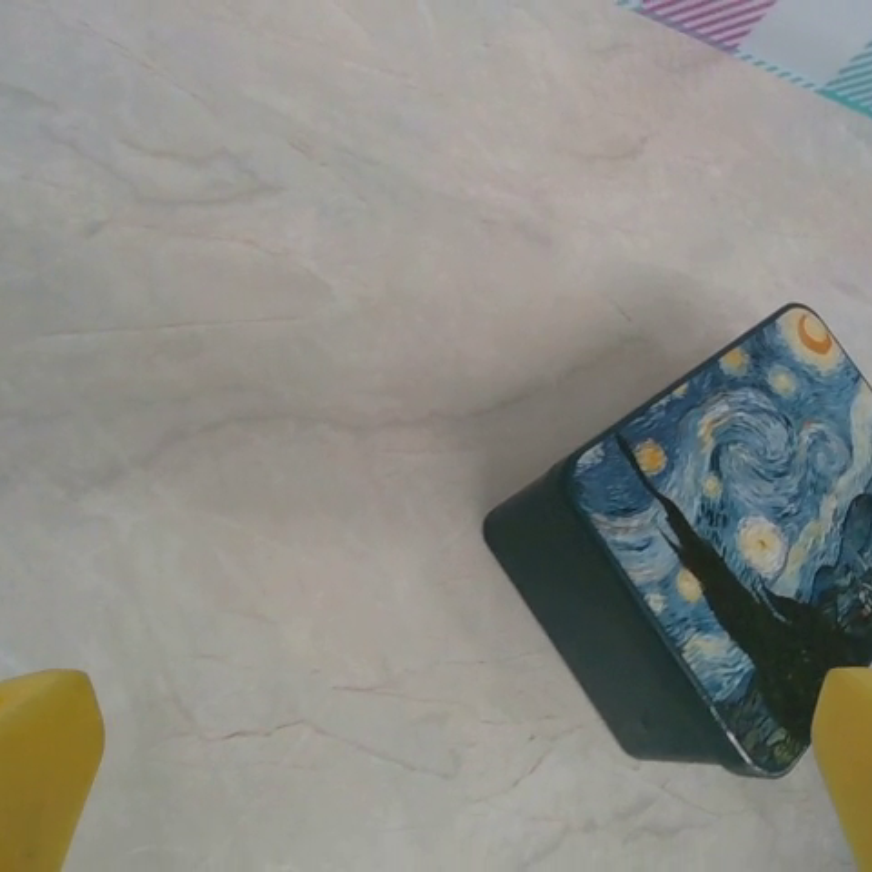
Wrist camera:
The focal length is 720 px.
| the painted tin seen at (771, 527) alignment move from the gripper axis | 12 centimeters to the right and 8 centimeters down |
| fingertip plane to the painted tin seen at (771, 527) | 16 centimeters |
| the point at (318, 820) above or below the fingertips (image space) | below |
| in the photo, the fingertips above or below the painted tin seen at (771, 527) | below |
